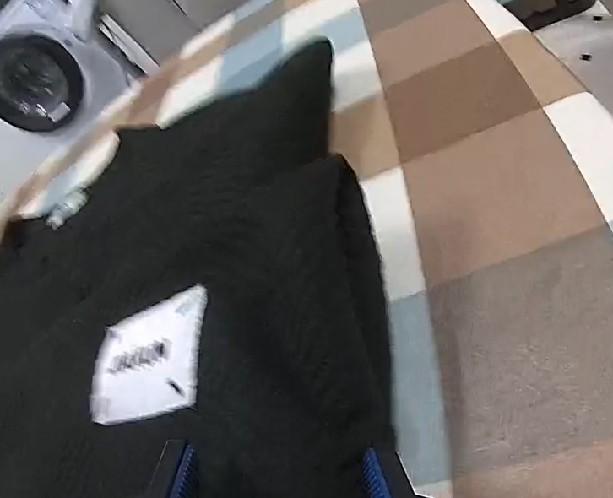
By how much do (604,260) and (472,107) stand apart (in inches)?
4.00

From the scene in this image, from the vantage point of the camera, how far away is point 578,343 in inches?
5.15

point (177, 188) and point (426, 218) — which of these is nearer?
point (426, 218)

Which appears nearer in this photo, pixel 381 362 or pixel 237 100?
pixel 381 362

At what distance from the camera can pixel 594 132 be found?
170 millimetres

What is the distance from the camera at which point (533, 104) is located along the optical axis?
7.72 inches

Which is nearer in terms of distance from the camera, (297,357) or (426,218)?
(297,357)

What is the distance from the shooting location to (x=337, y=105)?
0.929 feet

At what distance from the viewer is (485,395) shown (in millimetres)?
138

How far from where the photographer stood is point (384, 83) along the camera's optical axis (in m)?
0.27

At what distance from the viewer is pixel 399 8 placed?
316 millimetres

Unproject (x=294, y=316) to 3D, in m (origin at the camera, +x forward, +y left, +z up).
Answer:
(0.162, 0.004, -0.021)

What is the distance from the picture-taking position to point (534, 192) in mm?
171

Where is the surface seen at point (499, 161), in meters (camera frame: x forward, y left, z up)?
(0.188, -0.074, 0.036)

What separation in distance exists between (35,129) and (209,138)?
215.5 cm

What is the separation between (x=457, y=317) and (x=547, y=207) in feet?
0.17

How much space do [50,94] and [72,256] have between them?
80.56 inches
